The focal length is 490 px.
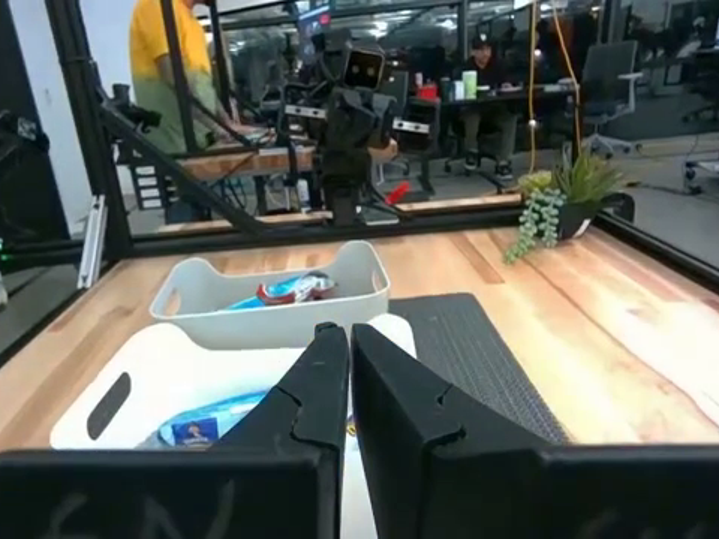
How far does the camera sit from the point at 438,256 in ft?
2.200

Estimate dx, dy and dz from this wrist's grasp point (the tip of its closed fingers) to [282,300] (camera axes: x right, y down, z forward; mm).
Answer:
(-61, 6, 275)

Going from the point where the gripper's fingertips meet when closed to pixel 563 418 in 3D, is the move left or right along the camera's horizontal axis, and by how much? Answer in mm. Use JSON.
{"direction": "right", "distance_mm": 144}

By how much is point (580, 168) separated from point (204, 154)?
4.821ft

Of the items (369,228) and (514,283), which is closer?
(514,283)

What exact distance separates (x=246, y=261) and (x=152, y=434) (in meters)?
0.400

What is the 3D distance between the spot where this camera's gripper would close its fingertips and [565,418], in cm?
30.2

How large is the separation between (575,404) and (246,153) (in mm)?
1586

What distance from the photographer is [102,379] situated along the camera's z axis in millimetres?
293

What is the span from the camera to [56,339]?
1.669ft

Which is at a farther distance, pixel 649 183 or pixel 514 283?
pixel 649 183

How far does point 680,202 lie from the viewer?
3.589 m

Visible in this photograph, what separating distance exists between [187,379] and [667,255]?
1.812 feet

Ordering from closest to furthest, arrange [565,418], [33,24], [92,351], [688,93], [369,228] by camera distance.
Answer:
[565,418] → [92,351] → [369,228] → [33,24] → [688,93]

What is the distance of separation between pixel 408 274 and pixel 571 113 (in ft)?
14.989

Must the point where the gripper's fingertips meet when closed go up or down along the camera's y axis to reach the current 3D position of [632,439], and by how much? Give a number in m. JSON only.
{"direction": "down", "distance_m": 0.093}

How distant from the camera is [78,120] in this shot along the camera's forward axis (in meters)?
0.664

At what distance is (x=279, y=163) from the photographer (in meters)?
1.679

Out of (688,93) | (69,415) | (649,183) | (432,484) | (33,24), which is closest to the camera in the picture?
(432,484)

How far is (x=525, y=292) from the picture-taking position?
0.555m

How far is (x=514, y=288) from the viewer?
1.852 feet

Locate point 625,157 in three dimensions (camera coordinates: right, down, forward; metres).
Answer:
(2.477, -1.050, 4.826)

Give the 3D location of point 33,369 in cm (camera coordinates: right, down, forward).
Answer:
(-32.1, 9.8, 45.0)

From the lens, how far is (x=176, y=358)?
0.350m

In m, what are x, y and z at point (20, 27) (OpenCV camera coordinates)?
(-2.162, -1.547, 2.881)

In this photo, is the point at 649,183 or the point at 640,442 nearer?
the point at 640,442

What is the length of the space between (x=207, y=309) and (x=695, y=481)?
19.26 inches
